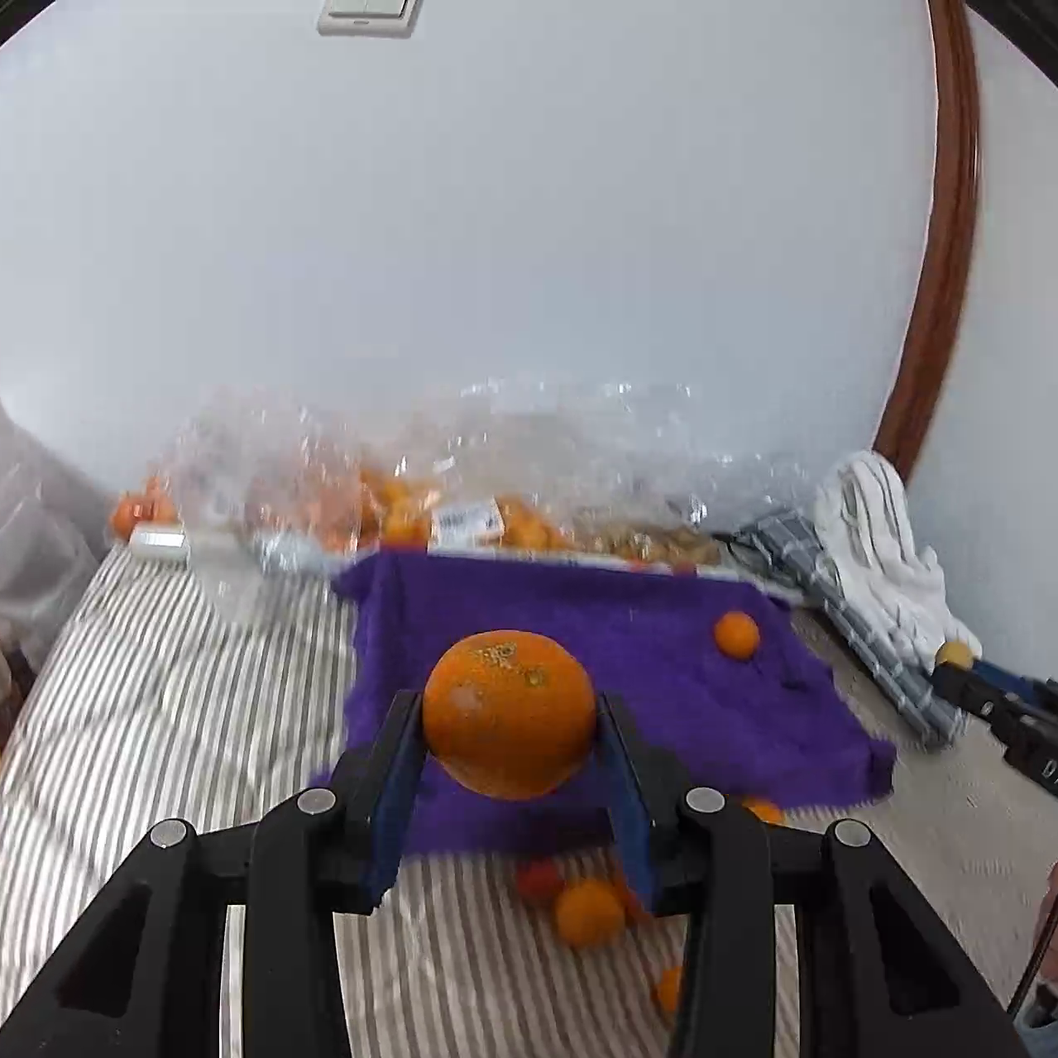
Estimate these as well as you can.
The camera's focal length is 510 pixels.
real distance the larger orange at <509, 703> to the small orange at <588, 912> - 0.149 m.
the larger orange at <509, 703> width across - 0.038 m.
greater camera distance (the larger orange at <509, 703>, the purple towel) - The purple towel.
